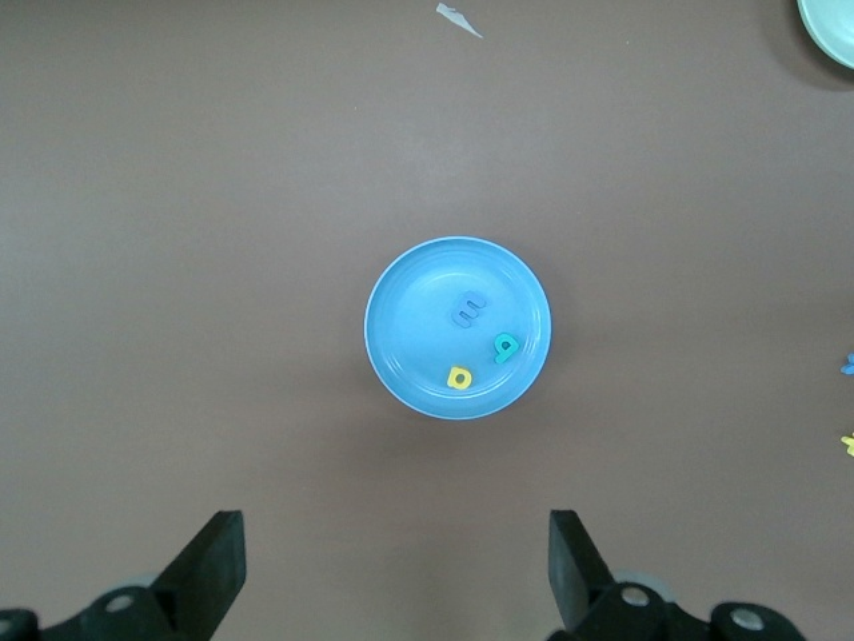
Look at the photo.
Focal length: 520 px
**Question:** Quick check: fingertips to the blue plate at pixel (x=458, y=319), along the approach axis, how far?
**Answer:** Ignoring sideways offset, the blue plate at pixel (x=458, y=319) is ahead of the fingertips along the gripper's axis by 403 mm.

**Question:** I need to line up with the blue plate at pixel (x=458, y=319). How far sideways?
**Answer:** For the fingers to line up with the blue plate at pixel (x=458, y=319), the hand should shift 39 mm to the right.

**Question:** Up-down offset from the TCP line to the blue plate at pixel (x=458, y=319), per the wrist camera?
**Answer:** The gripper's vertical error to the blue plate at pixel (x=458, y=319), expressed in its own frame, is 34 mm up.

